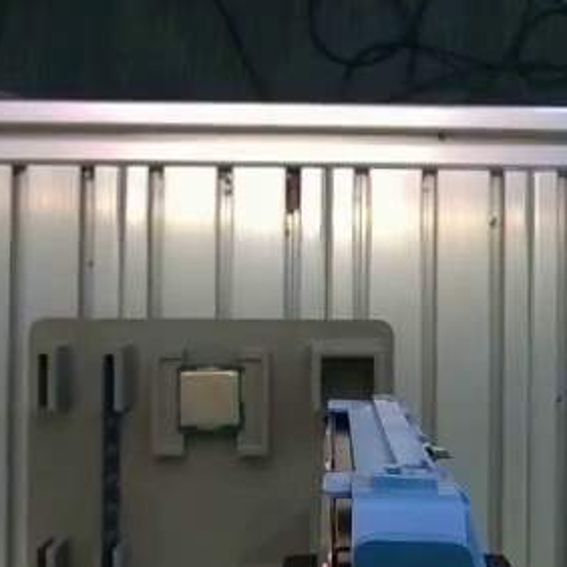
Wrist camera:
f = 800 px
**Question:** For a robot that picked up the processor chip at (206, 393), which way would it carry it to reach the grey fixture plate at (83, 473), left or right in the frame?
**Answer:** left

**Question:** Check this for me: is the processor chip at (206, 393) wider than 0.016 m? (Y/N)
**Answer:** Y

